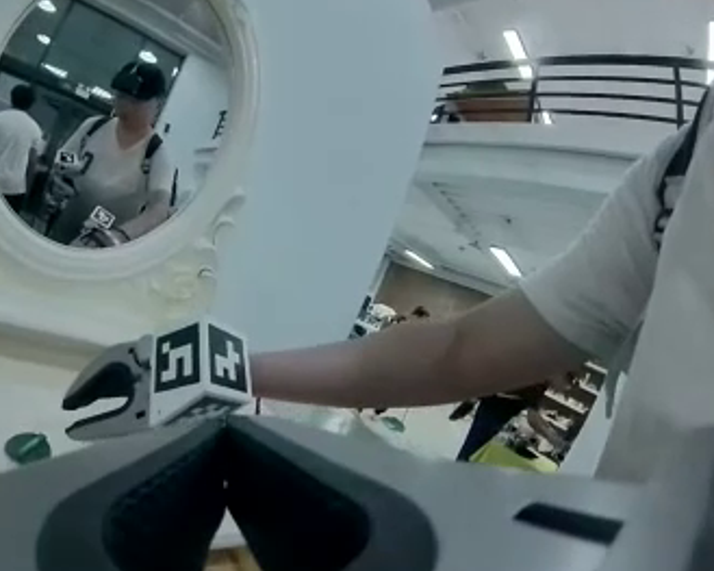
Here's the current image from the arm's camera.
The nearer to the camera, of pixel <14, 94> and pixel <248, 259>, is pixel <14, 94>.
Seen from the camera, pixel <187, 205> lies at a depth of 23in.
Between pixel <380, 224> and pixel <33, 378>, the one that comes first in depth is pixel <33, 378>.
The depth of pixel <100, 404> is 15in.
